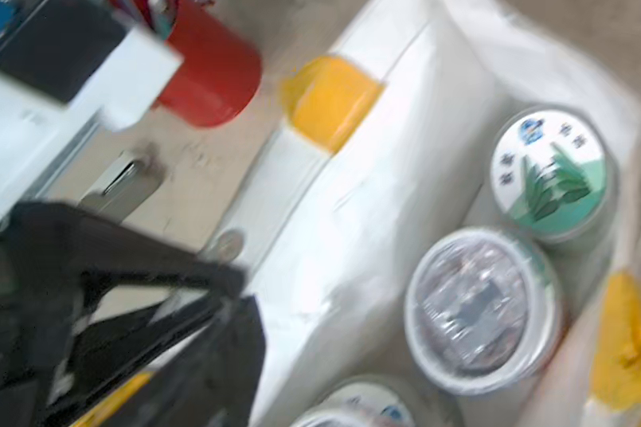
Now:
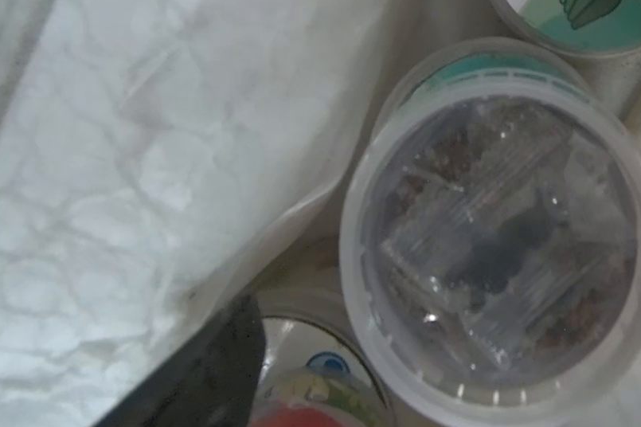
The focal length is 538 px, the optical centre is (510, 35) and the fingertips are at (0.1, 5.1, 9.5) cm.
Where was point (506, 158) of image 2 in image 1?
[478, 266]
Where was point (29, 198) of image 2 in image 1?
[291, 248]
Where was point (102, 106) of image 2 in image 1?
[324, 214]
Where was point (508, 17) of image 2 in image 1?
[502, 214]
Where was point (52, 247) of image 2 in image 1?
[293, 271]
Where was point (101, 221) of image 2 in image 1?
[311, 262]
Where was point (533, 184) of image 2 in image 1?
[488, 278]
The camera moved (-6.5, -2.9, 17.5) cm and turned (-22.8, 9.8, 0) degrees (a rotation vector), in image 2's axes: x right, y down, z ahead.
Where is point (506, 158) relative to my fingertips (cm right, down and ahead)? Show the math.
Match in image 1: (478, 266)
Lens distortion: small
Without the rotation = (478, 266) rotated by (22.8, -9.8, 0) degrees = (389, 41)
Parallax in x = 389 - 506 = -117 px
Pixels from centre = 389 - 510 = -121 px
Depth = (focal length * move right - pixels from centre * move ahead) / parallax = (538 * (-6.5) - (-121) * 17.5) / (-117) = (-3497 - (-2117.5)) / (-117) = -1379.5 / (-117) = 11.8 cm
Right of the camera ≈ -0.1 cm
Down from the camera ≈ 2.5 cm
Offset = (right, down, depth) - fingertips = (-0.1, 2.5, 11.8) - (0.1, 5.1, 9.5) = (-0.2, -2.6, 2.3) cm
Is that point where the fingertips would close? no
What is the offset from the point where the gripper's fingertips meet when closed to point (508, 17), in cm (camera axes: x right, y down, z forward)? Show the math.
Match in image 1: (502, 214)
Lens distortion: small
Without the rotation = (502, 214) rotated by (22.8, -9.8, 0) degrees = (410, -6)
Parallax in x = 410 - 508 = -98 px
Pixels from centre = 410 - 510 = -100 px
Depth = (focal length * move right - pixels from centre * move ahead) / parallax = (538 * (-6.5) - (-100) * 17.5) / (-98) = (-3497 - (-1750)) / (-98) = -1747 / (-98) = 17.8 cm
Right of the camera = (x - centre x) * depth / focal length = (508 - 510) * 17.8 / 538 = -0.1 cm
Down from the camera = (y - centre y) * depth / focal length = (17 - 35) * 17.8 / 538 = -0.6 cm
Offset = (right, down, depth) - fingertips = (-0.1, -0.6, 17.8) - (0.1, 5.1, 9.5) = (-0.2, -5.7, 8.3) cm
Is that point where the fingertips would close? no
